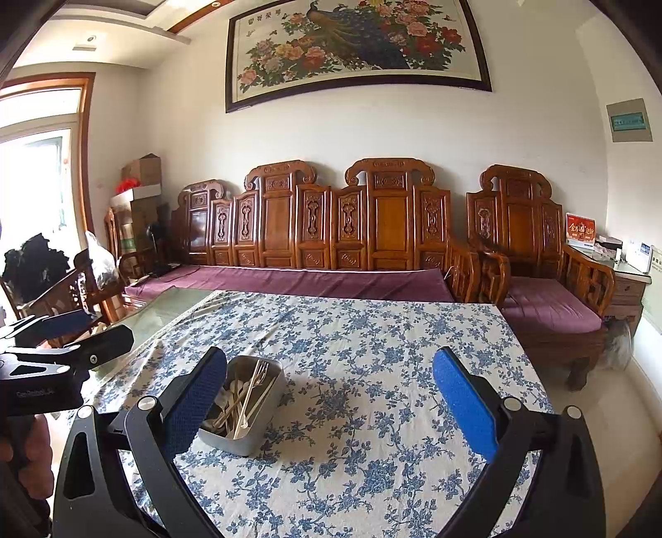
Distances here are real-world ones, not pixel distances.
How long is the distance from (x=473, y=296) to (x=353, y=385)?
1.988 feet

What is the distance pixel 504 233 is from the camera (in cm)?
120.1

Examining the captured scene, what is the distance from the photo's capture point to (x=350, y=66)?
117.7 centimetres

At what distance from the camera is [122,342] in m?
0.12

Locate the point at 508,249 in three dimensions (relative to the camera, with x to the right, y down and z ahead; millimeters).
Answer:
(1036, -174, 1204)

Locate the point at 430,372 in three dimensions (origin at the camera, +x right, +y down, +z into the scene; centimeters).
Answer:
(22.0, 20.1, 49.7)

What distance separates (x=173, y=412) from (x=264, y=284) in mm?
1272

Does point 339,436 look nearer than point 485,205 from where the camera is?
Yes

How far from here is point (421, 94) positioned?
3.819ft

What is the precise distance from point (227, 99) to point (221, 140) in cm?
32.7

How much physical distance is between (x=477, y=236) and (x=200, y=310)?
1.42 m

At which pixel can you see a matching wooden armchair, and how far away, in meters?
(538, 248), 1.136 meters

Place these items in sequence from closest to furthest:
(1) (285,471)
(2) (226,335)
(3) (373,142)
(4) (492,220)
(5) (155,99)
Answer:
1. (1) (285,471)
2. (2) (226,335)
3. (4) (492,220)
4. (3) (373,142)
5. (5) (155,99)

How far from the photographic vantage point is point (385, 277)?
1.30 metres

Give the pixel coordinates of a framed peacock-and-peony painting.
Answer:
(356, 45)

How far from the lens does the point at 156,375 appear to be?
498 millimetres

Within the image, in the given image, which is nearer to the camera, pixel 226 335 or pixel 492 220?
pixel 226 335

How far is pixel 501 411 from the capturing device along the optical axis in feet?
0.21

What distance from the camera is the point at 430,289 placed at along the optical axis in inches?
44.24
